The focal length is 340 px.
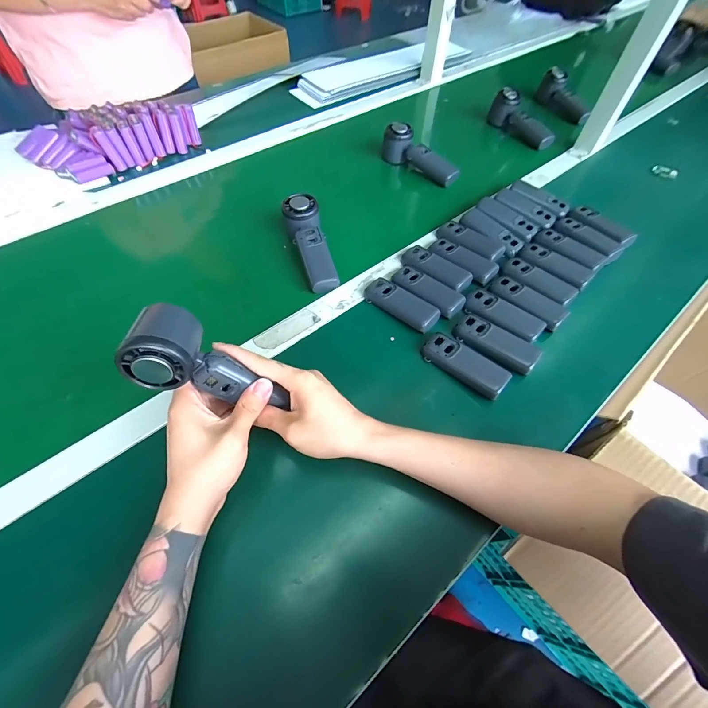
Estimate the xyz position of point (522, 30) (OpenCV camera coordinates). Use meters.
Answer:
(0.510, -0.981, 1.024)

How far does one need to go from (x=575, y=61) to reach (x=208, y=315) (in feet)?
5.383

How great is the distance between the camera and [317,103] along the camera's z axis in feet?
2.575

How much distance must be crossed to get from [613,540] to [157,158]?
0.868 meters

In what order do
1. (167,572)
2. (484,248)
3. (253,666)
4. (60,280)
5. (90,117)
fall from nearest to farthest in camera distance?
(167,572) → (253,666) → (484,248) → (90,117) → (60,280)

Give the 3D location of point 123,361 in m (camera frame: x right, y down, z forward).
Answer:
(-0.181, 0.006, 0.266)

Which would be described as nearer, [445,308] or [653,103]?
[445,308]

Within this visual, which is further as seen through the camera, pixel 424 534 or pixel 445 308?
pixel 445 308

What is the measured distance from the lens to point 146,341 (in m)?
0.260

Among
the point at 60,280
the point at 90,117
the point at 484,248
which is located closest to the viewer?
the point at 484,248

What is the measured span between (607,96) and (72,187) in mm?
953

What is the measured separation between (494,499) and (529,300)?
0.282 meters

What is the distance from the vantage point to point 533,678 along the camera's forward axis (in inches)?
14.25

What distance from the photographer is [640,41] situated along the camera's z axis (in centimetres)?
53.8

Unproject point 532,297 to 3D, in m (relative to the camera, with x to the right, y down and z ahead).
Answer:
(0.243, -0.078, 0.460)

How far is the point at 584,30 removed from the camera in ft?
3.452

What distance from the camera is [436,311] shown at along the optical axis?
0.438 metres

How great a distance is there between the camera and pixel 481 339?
42.3cm

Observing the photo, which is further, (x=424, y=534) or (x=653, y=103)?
(x=653, y=103)

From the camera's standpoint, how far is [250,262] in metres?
1.246

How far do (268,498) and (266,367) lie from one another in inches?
6.09

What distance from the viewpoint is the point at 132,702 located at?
0.706 ft

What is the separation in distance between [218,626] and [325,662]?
11.6 cm
